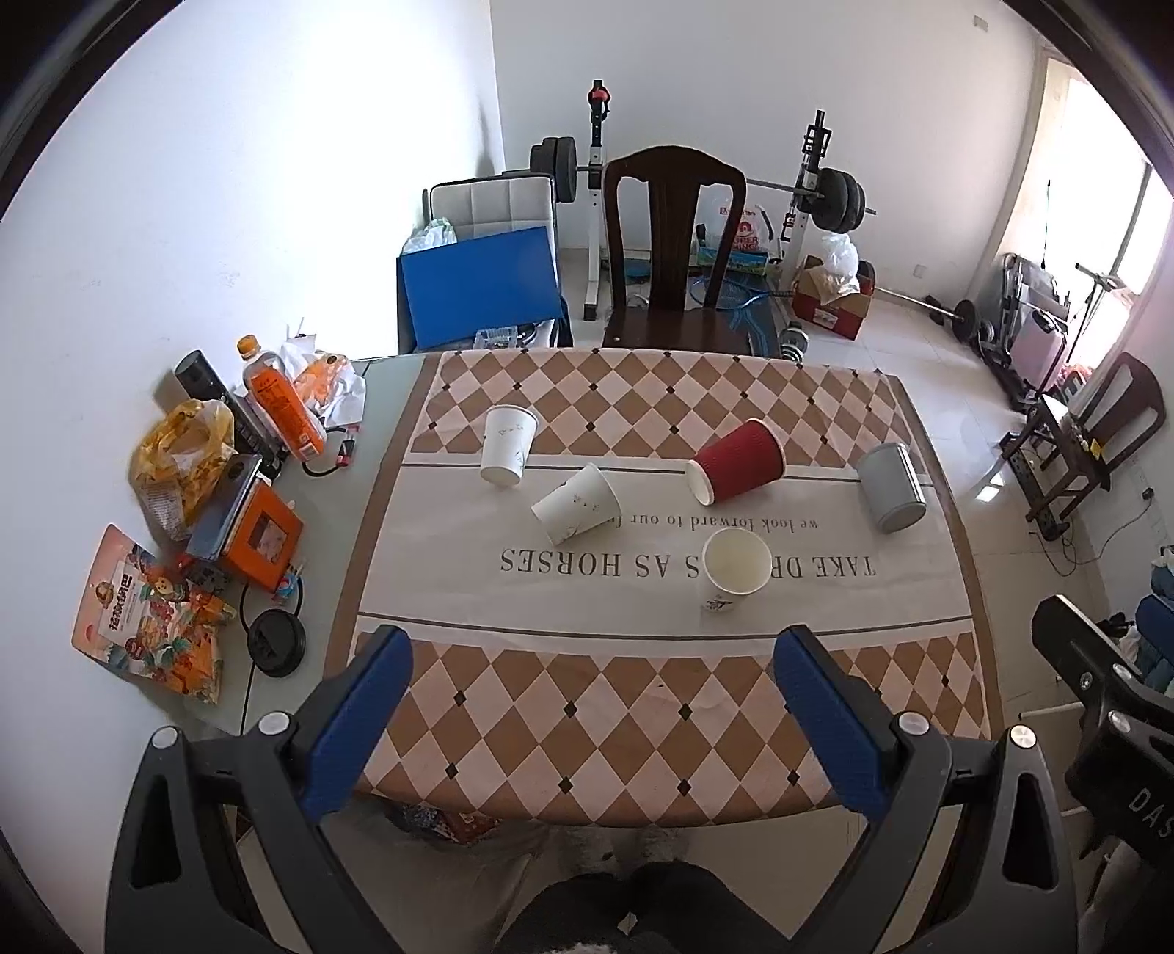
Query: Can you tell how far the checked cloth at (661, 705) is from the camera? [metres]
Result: 0.438 metres.
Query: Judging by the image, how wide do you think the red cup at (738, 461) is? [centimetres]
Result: 7.7 centimetres.
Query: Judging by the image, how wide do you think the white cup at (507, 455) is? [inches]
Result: 2.5 inches.
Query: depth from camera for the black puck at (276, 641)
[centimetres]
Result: 44.7 centimetres.
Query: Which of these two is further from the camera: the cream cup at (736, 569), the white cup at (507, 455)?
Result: The white cup.
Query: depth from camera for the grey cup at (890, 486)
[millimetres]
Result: 512 millimetres.
